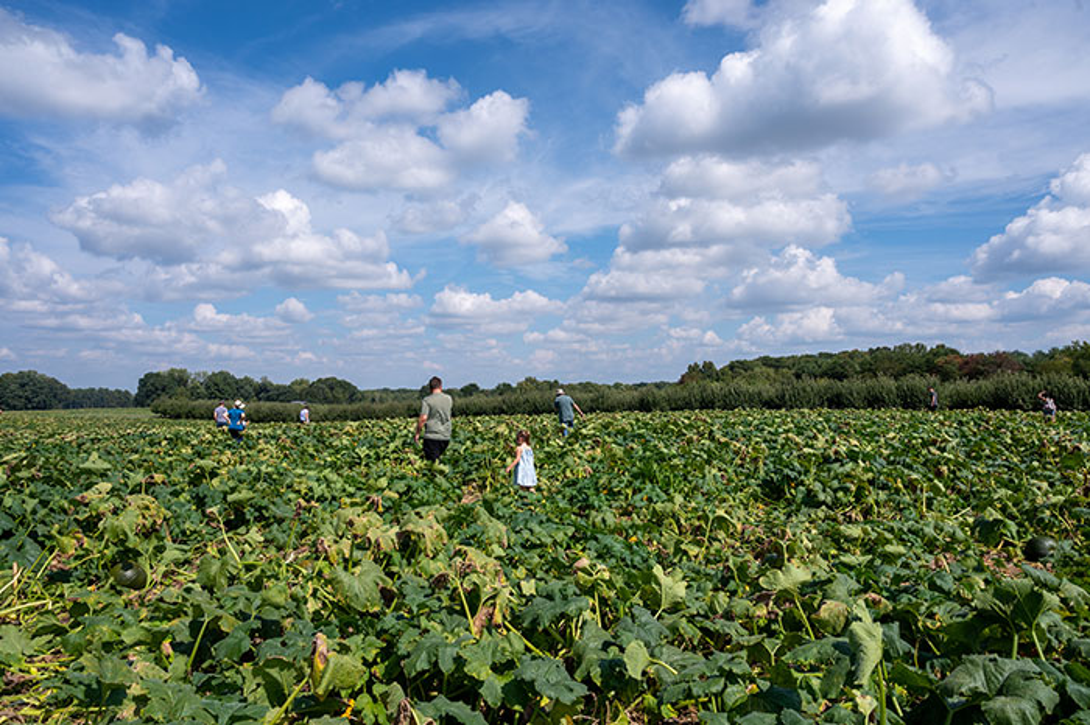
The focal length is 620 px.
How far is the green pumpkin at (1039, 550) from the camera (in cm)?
673.8
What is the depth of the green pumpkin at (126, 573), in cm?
564.5
